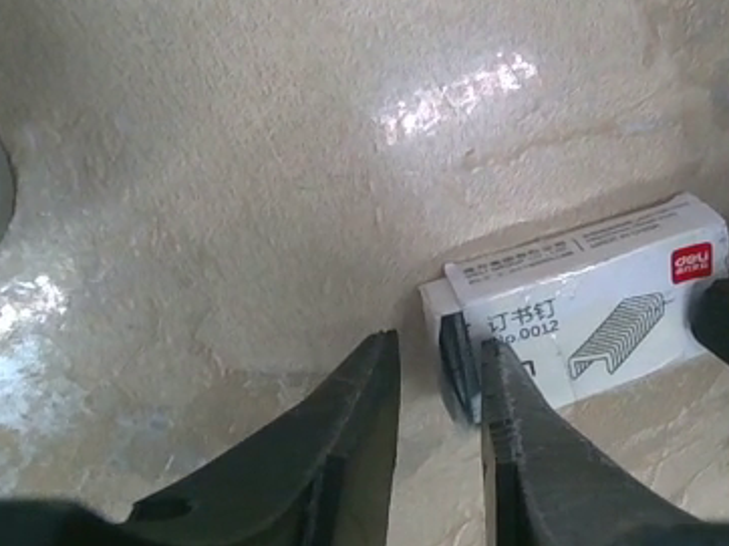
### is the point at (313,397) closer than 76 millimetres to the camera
No.

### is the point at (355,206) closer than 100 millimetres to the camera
No.

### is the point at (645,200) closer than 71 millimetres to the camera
No.

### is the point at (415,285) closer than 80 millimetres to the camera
No.

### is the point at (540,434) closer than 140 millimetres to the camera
Yes.

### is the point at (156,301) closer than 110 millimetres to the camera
No.

